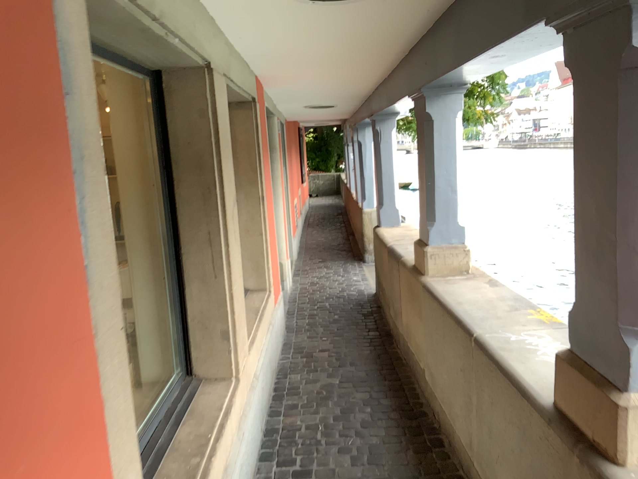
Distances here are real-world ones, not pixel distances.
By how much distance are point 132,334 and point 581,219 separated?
1.83 m

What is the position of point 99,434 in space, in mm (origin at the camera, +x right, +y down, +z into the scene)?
(-384, 348, 958)

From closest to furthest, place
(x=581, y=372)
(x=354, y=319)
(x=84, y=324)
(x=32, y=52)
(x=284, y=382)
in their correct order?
(x=32, y=52) → (x=84, y=324) → (x=581, y=372) → (x=284, y=382) → (x=354, y=319)

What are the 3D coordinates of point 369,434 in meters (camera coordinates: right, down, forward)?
(0.29, 1.02, 2.80)

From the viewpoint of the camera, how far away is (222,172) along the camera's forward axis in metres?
2.32

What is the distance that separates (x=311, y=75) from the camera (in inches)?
158

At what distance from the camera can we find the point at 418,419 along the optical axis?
2.95 meters

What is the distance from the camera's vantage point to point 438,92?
10.4 ft

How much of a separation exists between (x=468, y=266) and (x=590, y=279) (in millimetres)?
1869

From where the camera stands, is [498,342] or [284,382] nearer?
[498,342]

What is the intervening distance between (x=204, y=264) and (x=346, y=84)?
107 inches

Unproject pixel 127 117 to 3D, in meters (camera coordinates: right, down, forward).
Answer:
(-0.81, -0.53, 2.31)

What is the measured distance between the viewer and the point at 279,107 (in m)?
4.89

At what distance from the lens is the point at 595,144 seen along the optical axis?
1.32 metres

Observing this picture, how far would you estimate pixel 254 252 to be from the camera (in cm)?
389

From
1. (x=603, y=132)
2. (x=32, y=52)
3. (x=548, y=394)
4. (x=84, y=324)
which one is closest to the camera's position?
(x=32, y=52)

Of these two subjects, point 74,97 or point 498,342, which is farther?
point 498,342

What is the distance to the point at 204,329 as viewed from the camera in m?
2.42

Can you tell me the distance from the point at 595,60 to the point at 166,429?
179 centimetres

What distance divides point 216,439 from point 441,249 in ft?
6.19

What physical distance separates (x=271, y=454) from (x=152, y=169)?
1490 mm

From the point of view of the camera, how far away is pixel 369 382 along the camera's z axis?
11.3 ft
